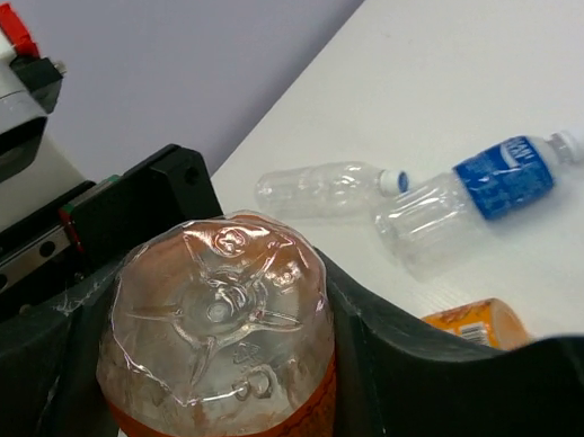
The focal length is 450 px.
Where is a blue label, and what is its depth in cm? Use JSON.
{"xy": [505, 177], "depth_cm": 40.5}
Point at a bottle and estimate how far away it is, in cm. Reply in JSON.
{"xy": [330, 190], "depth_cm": 61.0}
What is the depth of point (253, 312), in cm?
10.7
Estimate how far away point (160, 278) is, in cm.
11.7
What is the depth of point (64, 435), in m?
0.084
